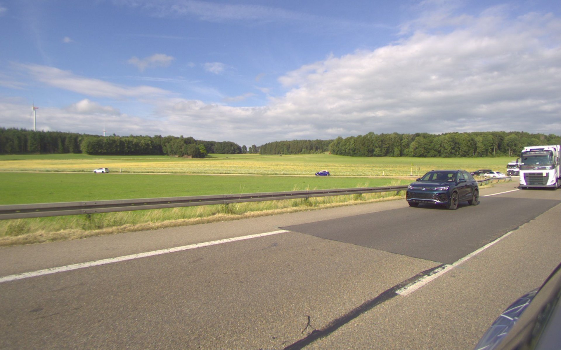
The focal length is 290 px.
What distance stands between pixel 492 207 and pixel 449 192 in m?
2.26

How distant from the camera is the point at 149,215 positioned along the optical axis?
1224 centimetres

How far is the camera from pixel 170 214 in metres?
13.4

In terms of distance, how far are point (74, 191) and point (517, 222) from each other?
44236 millimetres

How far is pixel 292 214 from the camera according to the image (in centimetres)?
1032

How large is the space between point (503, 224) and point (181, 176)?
78.4m

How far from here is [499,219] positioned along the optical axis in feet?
29.9

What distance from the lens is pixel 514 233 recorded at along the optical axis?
7035 mm

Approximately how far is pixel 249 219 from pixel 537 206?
41.8 ft

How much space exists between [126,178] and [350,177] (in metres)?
54.3

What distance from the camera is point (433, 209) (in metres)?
11.6

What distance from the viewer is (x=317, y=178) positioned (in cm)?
7092

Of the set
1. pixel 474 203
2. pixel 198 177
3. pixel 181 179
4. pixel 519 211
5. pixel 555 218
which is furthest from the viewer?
pixel 198 177

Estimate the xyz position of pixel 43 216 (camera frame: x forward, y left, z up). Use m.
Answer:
(6.68, 5.36, -0.99)

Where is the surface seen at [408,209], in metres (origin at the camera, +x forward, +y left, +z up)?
(11.74, -5.32, -1.47)

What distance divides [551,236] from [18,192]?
47.3 metres

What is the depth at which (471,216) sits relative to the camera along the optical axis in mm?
9697

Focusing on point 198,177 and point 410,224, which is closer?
point 410,224

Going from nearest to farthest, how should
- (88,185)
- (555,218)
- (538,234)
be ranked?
(538,234), (555,218), (88,185)

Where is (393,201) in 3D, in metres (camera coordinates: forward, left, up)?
(14.77, -5.94, -1.48)

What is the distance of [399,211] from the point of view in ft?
35.8

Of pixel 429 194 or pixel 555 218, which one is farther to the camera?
pixel 429 194

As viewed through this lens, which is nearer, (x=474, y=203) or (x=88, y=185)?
(x=474, y=203)
